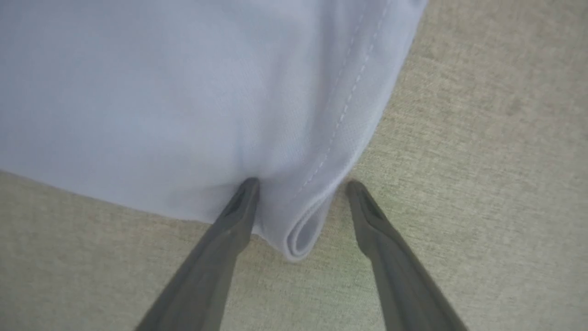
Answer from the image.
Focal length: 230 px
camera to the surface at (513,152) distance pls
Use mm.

94 millimetres

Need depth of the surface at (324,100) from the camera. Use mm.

87 millimetres

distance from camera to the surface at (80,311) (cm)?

10.4 centimetres

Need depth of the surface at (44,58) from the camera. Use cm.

7.6 centimetres

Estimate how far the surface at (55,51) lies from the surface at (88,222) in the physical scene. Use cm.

6.6 centimetres

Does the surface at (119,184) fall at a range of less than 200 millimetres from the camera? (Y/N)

Y

